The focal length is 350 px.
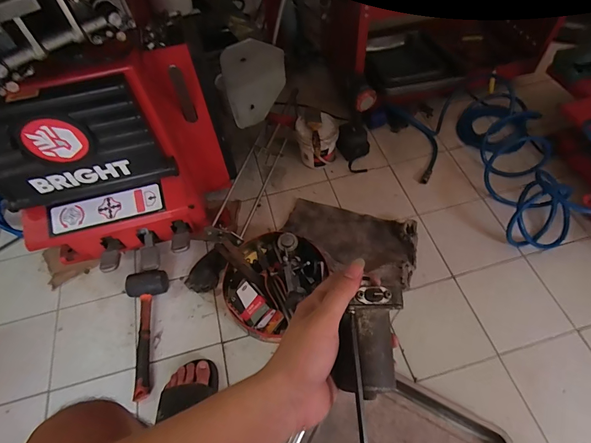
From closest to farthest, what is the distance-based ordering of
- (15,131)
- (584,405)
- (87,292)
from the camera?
(15,131), (584,405), (87,292)

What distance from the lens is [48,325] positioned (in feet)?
2.865

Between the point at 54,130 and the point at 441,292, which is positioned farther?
the point at 441,292

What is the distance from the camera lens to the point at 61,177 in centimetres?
69.7

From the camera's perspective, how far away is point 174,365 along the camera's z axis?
2.669 feet

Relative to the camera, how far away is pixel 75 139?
640 mm

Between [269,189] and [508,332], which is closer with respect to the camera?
[508,332]

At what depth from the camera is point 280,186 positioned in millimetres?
1098

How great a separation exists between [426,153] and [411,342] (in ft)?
1.957

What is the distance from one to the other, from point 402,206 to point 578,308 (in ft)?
1.588

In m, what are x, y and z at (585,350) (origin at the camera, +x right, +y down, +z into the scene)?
(0.646, 0.288, 0.786)

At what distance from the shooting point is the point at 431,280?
2.949 feet

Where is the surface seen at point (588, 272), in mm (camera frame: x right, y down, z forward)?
(755, 131, 909)

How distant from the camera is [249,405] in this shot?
256 mm

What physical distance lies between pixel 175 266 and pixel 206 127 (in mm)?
373

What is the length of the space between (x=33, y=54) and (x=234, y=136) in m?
0.727

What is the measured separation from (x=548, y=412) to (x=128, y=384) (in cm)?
88.9

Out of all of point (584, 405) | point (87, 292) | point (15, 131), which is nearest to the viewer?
point (15, 131)

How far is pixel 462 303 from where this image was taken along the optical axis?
863 millimetres

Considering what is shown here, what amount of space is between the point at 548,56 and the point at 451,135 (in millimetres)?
417

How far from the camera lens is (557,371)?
75.5 centimetres

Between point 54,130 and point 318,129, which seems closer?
point 54,130

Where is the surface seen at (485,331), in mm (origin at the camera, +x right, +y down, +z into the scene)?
(442, 256, 822)
